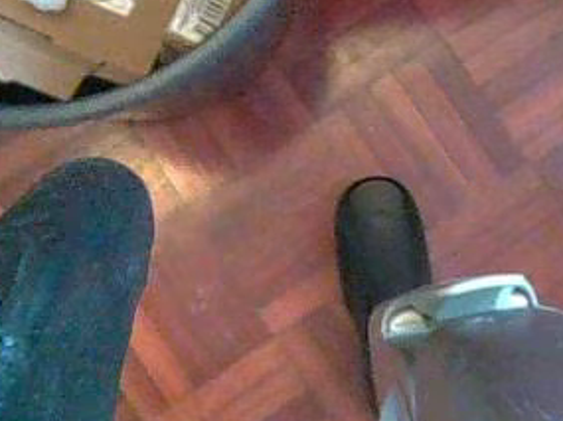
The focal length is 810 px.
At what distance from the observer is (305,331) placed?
639 mm

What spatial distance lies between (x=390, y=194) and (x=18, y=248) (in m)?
0.55

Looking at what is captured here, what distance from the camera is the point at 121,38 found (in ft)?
1.63

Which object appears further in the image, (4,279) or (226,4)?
(226,4)

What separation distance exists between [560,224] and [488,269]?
69 mm

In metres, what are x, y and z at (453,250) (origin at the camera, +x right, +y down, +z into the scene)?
(0.137, 0.031, 0.630)

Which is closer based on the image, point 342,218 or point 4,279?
point 4,279

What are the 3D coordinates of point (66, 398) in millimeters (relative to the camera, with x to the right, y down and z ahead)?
(-19, 16, 73)

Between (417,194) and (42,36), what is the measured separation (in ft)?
1.00

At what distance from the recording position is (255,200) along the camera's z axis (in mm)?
637

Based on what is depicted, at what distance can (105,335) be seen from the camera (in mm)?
83

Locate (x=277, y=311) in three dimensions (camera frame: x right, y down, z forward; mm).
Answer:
(-4, 79, 640)

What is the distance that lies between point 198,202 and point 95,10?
0.629 feet

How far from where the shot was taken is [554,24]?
0.62 meters

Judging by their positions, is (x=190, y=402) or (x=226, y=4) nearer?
(x=226, y=4)

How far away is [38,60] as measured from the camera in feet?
1.53

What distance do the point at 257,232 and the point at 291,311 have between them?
6.8 centimetres

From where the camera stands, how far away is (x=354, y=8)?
62.7 cm

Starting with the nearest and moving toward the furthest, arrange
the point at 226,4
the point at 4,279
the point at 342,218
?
the point at 4,279 < the point at 226,4 < the point at 342,218

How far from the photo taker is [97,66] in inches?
19.20

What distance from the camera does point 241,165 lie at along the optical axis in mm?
637

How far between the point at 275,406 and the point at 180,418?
0.247 ft

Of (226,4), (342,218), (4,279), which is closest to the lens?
(4,279)
